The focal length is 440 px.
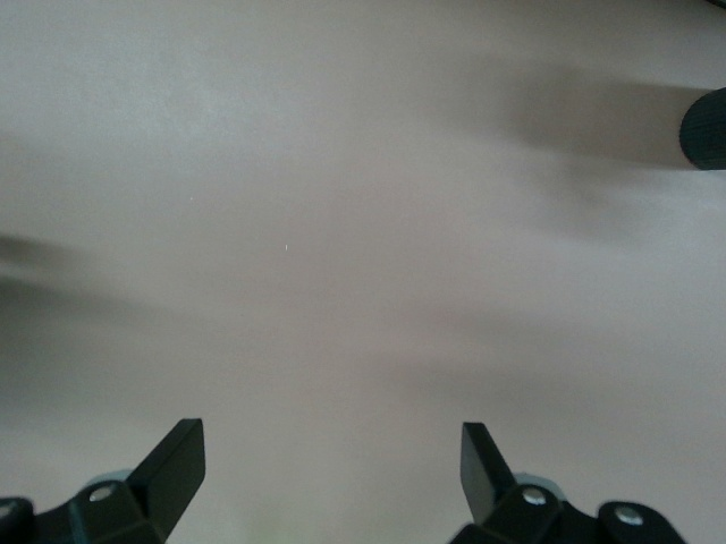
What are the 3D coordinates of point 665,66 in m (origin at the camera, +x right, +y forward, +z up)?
(0.361, 0.524, 0.251)

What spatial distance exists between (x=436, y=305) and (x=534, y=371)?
6.53 inches

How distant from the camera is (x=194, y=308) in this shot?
0.573 meters

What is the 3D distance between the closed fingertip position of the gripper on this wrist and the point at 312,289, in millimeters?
412

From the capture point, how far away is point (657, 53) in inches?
20.55

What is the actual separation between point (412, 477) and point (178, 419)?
1.104 feet

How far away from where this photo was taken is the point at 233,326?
578 millimetres

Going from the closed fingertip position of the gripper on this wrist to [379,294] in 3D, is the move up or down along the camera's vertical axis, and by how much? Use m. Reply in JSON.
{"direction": "up", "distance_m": 0.033}

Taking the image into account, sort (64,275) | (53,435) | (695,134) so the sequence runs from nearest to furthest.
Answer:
(695,134) < (64,275) < (53,435)

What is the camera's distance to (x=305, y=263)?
1.849 feet

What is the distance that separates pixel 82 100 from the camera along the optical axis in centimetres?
52.4

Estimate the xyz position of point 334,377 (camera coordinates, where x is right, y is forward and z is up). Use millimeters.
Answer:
(-43, 593, -141)

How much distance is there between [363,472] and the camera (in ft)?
2.031

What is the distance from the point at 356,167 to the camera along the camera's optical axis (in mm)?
543

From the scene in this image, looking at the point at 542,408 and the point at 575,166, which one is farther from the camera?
the point at 542,408

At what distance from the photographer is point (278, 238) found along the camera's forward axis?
0.557m

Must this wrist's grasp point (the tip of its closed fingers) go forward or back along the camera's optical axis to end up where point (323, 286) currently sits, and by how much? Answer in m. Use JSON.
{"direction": "forward", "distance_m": 0.406}

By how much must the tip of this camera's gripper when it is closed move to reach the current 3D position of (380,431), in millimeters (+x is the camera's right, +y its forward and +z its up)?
(31, 444, -159)

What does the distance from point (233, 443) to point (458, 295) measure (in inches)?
14.66

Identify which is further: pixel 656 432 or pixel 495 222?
pixel 656 432

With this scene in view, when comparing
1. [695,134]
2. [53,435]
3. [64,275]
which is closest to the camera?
[695,134]

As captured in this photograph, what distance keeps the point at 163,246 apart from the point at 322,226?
0.672 feet

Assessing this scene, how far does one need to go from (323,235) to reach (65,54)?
14.62 inches

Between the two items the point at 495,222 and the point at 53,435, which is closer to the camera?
the point at 495,222

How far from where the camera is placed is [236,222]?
553 mm

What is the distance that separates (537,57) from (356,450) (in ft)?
1.836

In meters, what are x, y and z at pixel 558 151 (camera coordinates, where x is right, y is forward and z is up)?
(0.239, 0.542, 0.152)
